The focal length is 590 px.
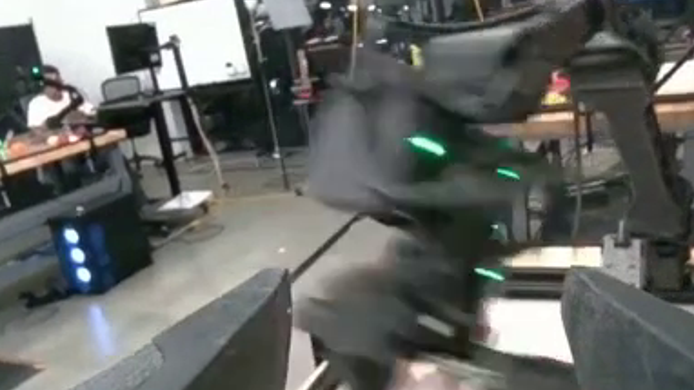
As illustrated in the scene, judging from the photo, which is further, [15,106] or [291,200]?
[291,200]

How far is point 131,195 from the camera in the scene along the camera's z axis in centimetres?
360.9

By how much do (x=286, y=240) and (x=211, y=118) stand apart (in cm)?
197.2

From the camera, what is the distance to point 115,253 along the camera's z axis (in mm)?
3507

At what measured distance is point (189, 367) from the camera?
68 mm

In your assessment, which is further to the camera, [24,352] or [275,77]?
[275,77]

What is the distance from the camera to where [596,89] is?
54.9 cm

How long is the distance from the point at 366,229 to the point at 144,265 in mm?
1398

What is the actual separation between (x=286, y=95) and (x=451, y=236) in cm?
462.2

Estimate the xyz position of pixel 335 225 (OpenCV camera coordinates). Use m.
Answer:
(-0.074, 0.202, 3.858)

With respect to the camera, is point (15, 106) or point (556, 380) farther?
point (15, 106)

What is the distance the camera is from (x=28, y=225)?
3.327 meters

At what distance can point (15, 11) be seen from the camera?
4630 millimetres

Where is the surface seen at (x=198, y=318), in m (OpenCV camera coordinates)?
(-0.021, 0.017, 0.083)

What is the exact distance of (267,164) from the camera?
5.511 m

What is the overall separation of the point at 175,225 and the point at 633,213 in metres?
3.892

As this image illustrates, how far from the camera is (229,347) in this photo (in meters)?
0.074

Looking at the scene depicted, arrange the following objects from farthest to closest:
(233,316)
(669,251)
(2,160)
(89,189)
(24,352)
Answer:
(89,189) > (2,160) > (24,352) > (669,251) > (233,316)

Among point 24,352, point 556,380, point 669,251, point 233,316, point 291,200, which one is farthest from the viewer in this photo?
point 291,200

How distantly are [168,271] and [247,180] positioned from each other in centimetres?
184.3

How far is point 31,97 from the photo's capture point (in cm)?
367.0

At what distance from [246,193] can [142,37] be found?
64.20 inches

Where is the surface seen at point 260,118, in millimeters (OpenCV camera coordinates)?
(-744, -661, 5147)
